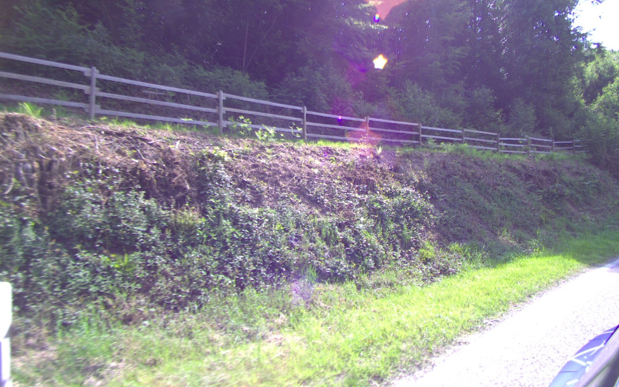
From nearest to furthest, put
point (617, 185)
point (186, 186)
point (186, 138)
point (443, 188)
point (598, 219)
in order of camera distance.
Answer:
point (186, 186) → point (186, 138) → point (443, 188) → point (598, 219) → point (617, 185)

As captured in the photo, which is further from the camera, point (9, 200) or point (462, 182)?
point (462, 182)

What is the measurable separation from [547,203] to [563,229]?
1.68 metres

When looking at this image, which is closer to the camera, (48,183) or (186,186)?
(48,183)

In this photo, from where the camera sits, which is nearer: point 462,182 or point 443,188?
point 443,188

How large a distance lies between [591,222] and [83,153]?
1727cm

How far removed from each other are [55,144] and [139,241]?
1.84 m

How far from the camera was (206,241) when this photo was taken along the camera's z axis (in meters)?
5.49

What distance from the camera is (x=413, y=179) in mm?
9980

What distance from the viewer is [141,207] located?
16.9 ft

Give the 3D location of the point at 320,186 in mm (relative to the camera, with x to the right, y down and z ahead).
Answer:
(258, -148, 7794)

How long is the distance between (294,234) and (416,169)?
5.59 m

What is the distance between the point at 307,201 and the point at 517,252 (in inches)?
228

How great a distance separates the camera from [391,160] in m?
10.6

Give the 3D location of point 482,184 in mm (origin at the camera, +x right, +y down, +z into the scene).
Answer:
(6016, -302, 11783)

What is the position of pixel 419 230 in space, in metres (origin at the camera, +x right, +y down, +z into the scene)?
(2.79, 0.91, 8.66)

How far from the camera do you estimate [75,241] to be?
441cm

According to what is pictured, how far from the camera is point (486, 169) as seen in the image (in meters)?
13.0

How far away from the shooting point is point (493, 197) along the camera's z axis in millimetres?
11446

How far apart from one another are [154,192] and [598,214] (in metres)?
17.6

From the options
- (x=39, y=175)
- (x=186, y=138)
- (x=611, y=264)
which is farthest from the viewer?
(x=611, y=264)

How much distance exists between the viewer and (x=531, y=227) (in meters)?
11.2

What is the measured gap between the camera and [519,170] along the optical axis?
1460 cm
